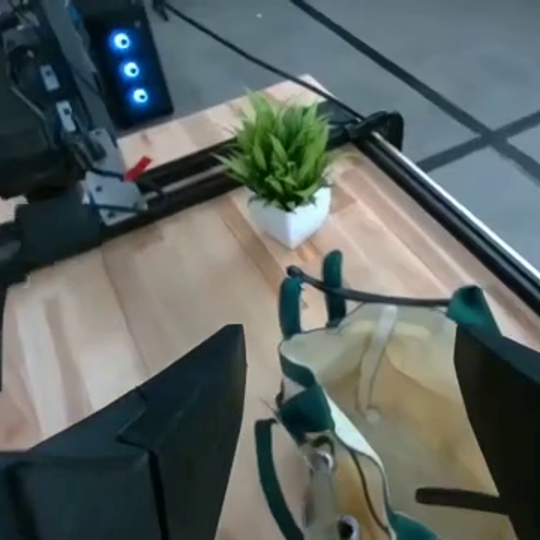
If the gripper moves 110 mm in the direction it points, is it still short of the bag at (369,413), or not?
1. Yes 2. No
Answer:
1
Under 300 mm from my fingertips to the small green potted plant?
1. No 2. Yes
Answer:
1
Which way must you shift to be aligned with the bag: left or right?
1. left 2. right
Answer:
2
What advance is still needed to bring the fingertips level with the green strap at (336,305)?
1. 196 mm 2. 285 mm 3. 92 mm 4. 134 mm
Answer:
1
